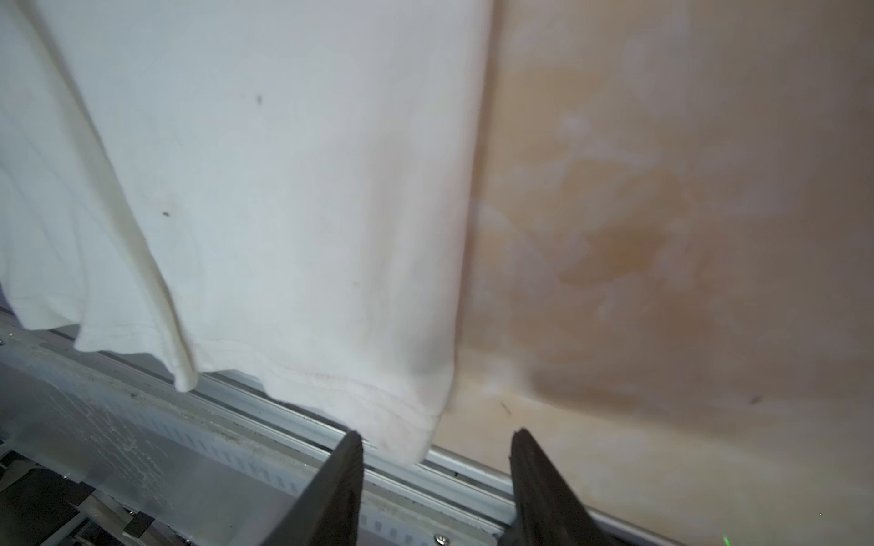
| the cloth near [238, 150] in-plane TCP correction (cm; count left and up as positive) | [5.3, 7.8] |
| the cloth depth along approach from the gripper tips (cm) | 2.8 |
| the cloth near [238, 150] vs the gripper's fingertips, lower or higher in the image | higher |
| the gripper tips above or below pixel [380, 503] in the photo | above |
